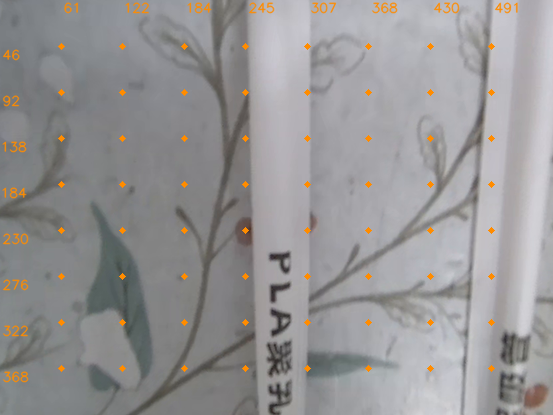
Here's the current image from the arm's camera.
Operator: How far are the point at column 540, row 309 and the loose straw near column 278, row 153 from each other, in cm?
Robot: 5.9
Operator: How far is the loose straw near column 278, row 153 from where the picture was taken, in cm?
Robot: 8.0
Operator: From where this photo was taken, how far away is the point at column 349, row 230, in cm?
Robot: 8.4
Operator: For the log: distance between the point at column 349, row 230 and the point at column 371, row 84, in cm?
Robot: 2.5
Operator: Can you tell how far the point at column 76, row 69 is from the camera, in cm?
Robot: 7.9
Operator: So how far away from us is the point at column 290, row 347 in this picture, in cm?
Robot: 8.4
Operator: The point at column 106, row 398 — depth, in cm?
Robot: 8.5
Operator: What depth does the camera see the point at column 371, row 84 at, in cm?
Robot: 8.1
